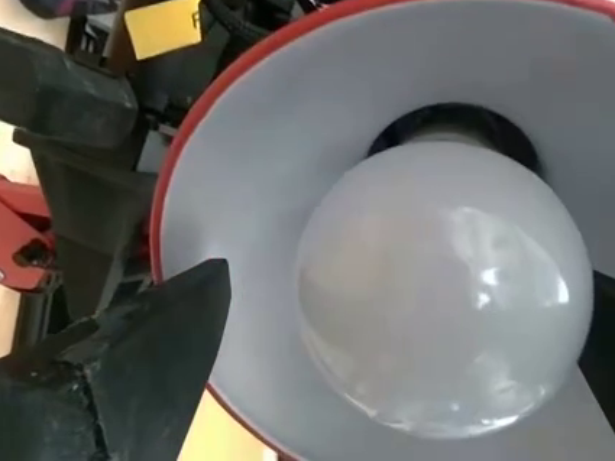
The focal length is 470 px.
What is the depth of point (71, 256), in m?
0.18
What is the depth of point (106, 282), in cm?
18.4
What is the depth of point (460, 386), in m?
0.08
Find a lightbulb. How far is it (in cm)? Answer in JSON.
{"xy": [446, 270], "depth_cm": 7.9}
